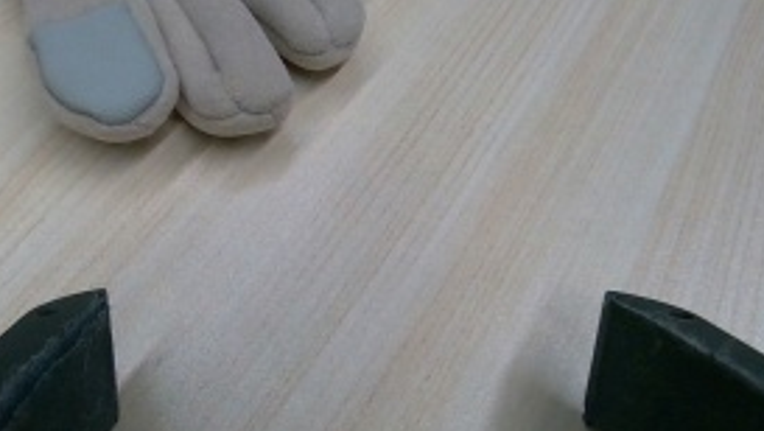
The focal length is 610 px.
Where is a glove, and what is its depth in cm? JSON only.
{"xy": [160, 29], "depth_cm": 12.6}
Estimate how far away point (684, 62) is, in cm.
14.4
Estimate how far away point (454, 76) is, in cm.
14.1
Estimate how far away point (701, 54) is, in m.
0.145
